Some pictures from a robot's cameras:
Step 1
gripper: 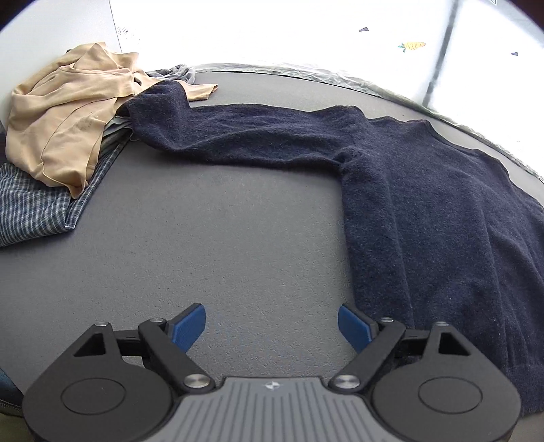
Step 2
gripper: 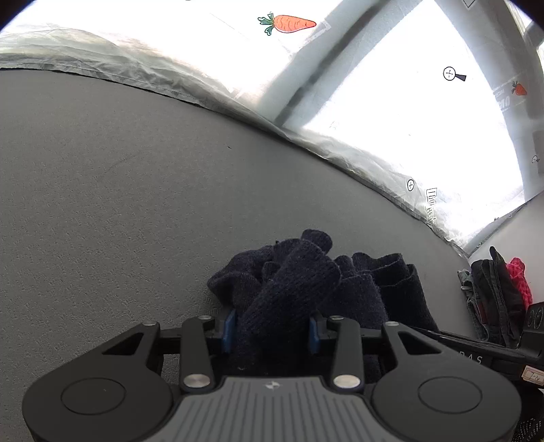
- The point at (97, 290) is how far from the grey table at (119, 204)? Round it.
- roughly 8 cm
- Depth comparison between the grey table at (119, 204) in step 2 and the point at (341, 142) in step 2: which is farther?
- I'd go with the point at (341, 142) in step 2.
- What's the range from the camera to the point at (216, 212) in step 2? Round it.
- 25 cm.
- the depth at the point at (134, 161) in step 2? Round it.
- Depth: 22 cm.
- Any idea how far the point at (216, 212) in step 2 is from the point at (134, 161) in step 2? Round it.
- Roughly 11 cm.
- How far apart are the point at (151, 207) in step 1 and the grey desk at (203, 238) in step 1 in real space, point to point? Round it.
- roughly 8 cm
